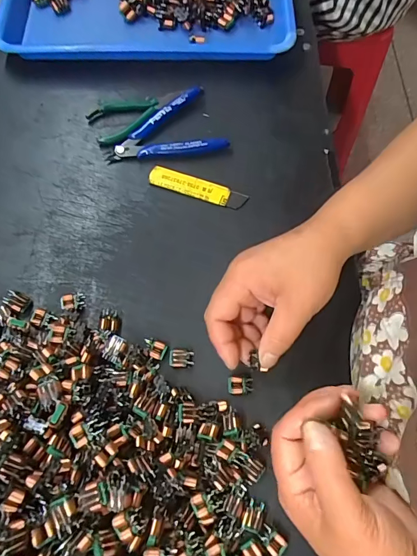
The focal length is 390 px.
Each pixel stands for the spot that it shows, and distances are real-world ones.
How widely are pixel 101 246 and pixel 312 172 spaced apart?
0.720 feet

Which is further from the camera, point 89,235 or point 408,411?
point 89,235

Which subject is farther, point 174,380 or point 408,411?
point 174,380

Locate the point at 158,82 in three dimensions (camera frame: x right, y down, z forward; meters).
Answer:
(-0.056, -0.220, 0.443)

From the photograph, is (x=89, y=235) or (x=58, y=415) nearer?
(x=58, y=415)

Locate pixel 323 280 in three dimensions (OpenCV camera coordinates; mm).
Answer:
(80, 2, 275)

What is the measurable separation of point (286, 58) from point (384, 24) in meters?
0.427

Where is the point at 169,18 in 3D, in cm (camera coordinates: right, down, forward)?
(-4.5, -29.9, 45.2)

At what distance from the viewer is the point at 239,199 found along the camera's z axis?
0.384 m

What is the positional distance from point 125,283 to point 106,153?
5.62 inches

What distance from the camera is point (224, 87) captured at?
431 millimetres

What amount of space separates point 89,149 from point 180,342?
22.1 cm

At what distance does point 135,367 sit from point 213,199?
0.570 feet

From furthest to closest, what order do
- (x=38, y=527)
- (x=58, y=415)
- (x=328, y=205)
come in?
1. (x=328, y=205)
2. (x=58, y=415)
3. (x=38, y=527)

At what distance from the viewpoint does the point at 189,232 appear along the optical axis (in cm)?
37.4

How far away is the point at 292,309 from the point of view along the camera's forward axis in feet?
0.906

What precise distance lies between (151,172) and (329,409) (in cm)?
26.9

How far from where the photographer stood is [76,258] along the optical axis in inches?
14.21

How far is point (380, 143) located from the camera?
48.99 inches

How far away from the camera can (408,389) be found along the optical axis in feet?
0.789

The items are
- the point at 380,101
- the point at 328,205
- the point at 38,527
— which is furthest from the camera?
the point at 380,101

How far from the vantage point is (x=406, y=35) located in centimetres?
130.4

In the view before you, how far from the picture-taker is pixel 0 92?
1.413 ft
